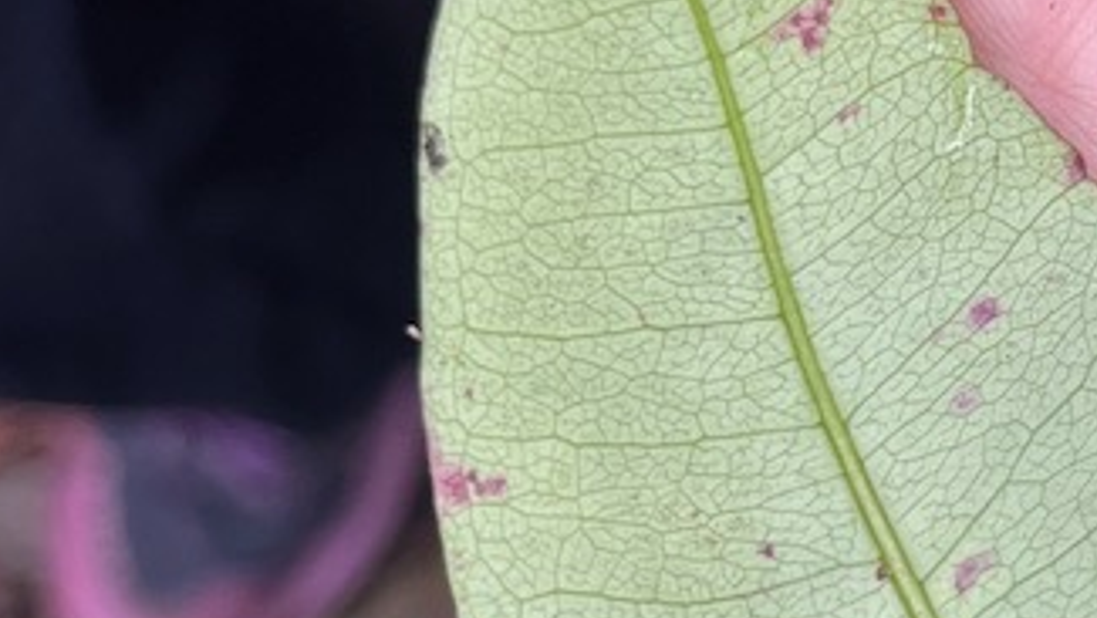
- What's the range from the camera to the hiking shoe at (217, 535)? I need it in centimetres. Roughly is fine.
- 76 cm
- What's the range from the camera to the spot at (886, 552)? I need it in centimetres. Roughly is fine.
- 46 cm
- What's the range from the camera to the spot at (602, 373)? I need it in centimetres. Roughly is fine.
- 46 cm
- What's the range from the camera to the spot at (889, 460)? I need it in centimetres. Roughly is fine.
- 46 cm
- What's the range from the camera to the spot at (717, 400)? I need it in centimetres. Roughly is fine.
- 46 cm
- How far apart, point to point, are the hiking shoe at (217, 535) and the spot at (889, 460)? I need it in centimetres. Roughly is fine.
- 33 cm
